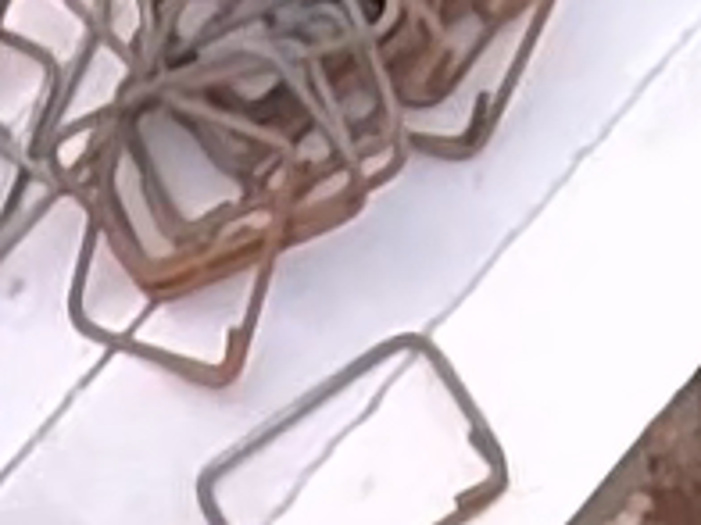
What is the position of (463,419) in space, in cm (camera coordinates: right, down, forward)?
(3.7, 5.2, 66.7)

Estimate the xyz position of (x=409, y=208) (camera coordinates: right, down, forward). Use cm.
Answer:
(1.9, -1.8, 67.0)

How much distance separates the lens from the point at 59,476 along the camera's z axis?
651 mm

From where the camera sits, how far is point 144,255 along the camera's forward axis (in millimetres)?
653

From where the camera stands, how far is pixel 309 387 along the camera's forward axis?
66.3cm

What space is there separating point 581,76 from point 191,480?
0.611 feet

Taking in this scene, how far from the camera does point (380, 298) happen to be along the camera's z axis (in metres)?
0.668

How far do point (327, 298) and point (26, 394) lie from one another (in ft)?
0.340

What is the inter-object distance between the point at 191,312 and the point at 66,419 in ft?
0.176

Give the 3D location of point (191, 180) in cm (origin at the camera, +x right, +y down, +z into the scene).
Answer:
(-5.2, -2.7, 65.8)

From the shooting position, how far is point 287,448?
2.170 feet

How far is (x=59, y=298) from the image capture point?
65.7cm

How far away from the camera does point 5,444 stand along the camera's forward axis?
65.0 cm

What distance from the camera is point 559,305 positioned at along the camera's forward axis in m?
0.678

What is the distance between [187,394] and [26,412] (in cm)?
5.3

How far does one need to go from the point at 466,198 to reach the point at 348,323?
5.7 centimetres

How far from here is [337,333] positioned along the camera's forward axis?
0.666 m

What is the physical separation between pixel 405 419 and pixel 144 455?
0.284 feet
